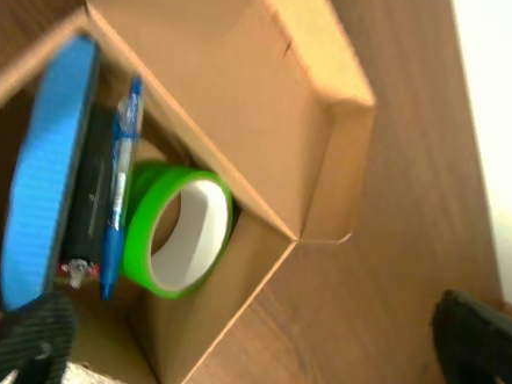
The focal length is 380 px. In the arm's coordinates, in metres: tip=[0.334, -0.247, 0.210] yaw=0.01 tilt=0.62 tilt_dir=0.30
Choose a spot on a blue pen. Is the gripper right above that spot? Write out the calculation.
Blue pen: pixel (127, 128)
Going straight down, the gripper lands at: (110, 173)
Gap right in the picture ≈ 0.008 m
Gap up in the picture ≈ 0.026 m
Picture right, in the arm's axes = (cos(yaw), sin(yaw)) = (cos(0.01), sin(0.01)) = (1.000, 0.010)
Picture up, in the arm's axes = (-sin(yaw), cos(yaw)) = (-0.010, 1.000)
Move = gap right × picture right + gap up × picture up = 0.008 × (1.000, 0.010) + 0.026 × (-0.010, 1.000) = (0.008, 0.026) m
New position = tip + move = (0.334, -0.247) + (0.008, 0.026) = (0.342, -0.221) m
Distance to move = √(0.008² + 0.026²) = 0.027 m
Lined up (within 0.02 m)? 0.027 ≥ 0.02, so no
